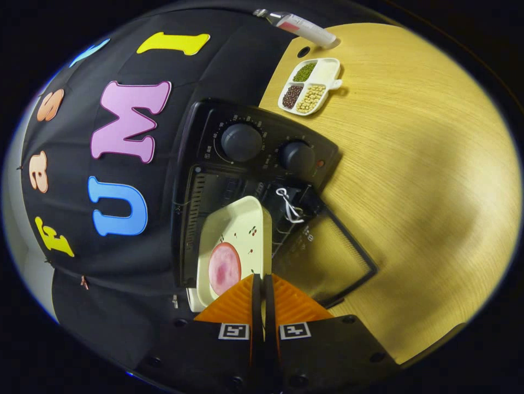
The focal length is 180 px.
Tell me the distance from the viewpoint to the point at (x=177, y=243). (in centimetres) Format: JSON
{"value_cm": 20.4}
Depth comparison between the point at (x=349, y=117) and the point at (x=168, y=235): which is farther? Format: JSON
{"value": "point at (x=168, y=235)"}
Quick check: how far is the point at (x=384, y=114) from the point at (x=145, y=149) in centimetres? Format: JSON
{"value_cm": 71.7}
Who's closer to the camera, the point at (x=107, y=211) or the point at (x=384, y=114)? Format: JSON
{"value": "point at (x=384, y=114)"}
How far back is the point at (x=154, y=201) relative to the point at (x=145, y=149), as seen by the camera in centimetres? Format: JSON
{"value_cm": 11.1}
